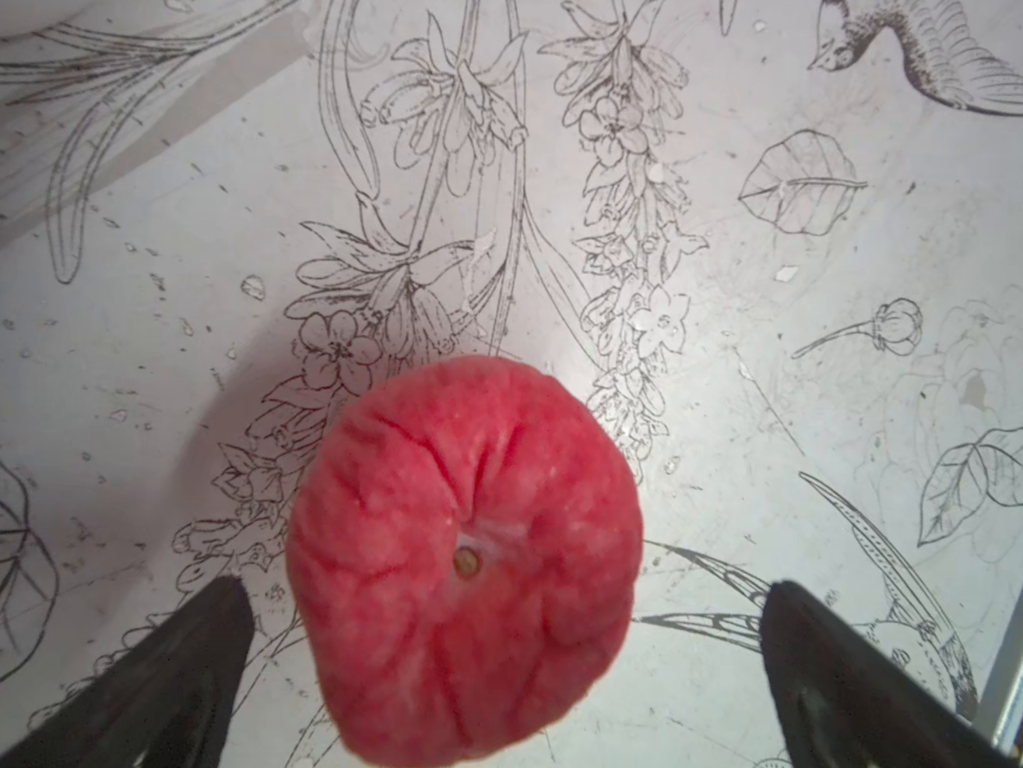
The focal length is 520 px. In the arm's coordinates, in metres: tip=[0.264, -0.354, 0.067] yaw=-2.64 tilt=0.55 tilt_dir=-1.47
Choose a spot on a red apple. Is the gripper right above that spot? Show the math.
Red apple: at (463, 547)
Spot straight below the gripper: (509, 609)
Gap right in the picture ≈ -0.009 m
Gap up in the picture ≈ 0.013 m
Picture right, in the arm's axes = (cos(yaw), sin(yaw)) = (cos(-2.64), sin(-2.64)) = (-0.877, -0.481)
Picture up, in the arm's axes = (-sin(yaw), cos(yaw)) = (0.481, -0.877)
Move = gap right * picture right + gap up * picture up = -0.009 * (-0.877, -0.481) + 0.013 * (0.481, -0.877) = (0.014, -0.007) m
New position = tip + move = (0.264, -0.354) + (0.014, -0.007) = (0.278, -0.361) m
Length of the move = sqrt(0.014^2 + (-0.007)^2) = 0.016 m
Lined up (within 0.02 m)? 0.016 < 0.02, so yes
